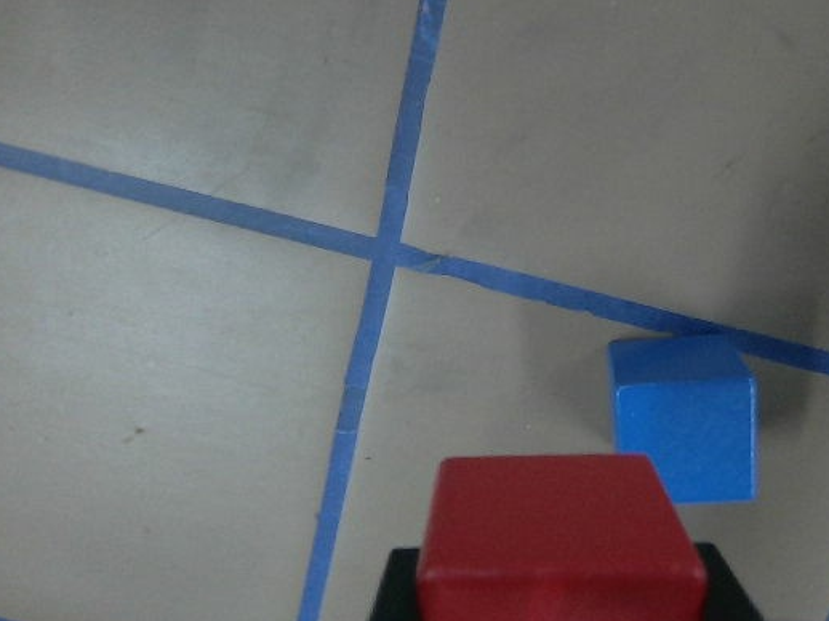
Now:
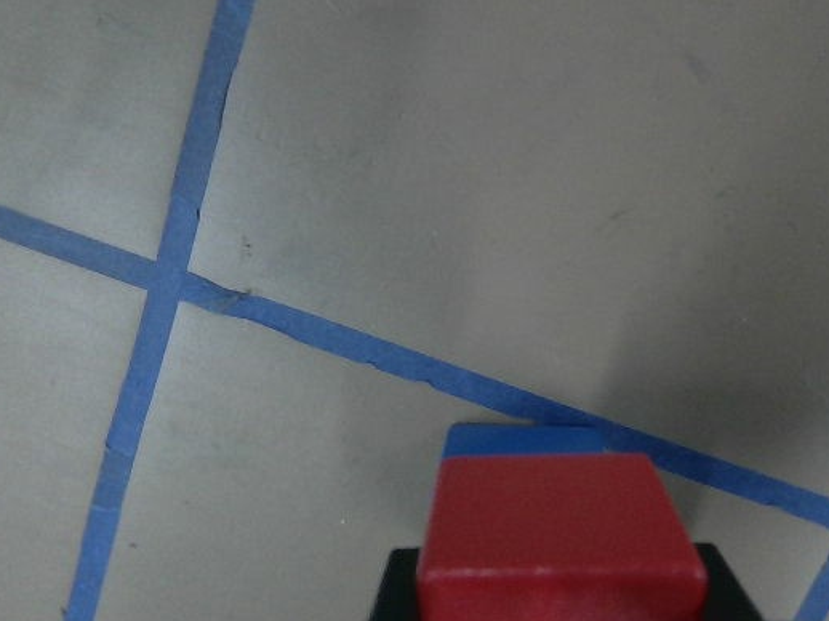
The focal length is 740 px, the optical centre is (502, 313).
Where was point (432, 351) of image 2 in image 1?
[591, 286]
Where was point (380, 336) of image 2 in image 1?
[549, 278]
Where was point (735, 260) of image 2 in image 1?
[826, 190]
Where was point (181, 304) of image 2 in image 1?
[397, 269]
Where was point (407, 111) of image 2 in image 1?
[561, 102]
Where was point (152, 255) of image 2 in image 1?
[374, 233]
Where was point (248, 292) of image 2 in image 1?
[447, 254]
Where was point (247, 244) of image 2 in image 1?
[444, 217]
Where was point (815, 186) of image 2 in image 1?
out of view
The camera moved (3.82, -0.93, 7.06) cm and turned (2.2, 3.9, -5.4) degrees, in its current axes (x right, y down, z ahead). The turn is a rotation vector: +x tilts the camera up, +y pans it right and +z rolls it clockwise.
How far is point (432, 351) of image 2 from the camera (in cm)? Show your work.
Match in image 1: (591, 286)
Lens distortion: small
Corrected for the turn = (591, 286) rotated by (-2.2, -3.9, 5.4) degrees = (541, 321)
Disparity in x = 541 - 432 = 109 px
Pixels from centre = 541 - 502 = 39 px
Depth = (focal length * move right - pixels from centre * move ahead) / disparity = (740 * 3.82 - 39 * 7.06) / 109 = (2826.8 - 275.34) / 109 = 2551.46 / 109 = 23.4 cm
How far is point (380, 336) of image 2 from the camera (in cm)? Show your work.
Match in image 1: (549, 278)
Lens distortion: small
Corrected for the turn = (549, 278) rotated by (-2.2, -3.9, 5.4) degrees = (500, 309)
Disparity in x = 500 - 380 = 120 px
Pixels from centre = 500 - 502 = -2 px
Depth = (focal length * move right - pixels from centre * move ahead) / disparity = (740 * 3.82 - (-2) * 7.06) / 120 = (2826.8 - (-14.12)) / 120 = 2840.92 / 120 = 23.7 cm
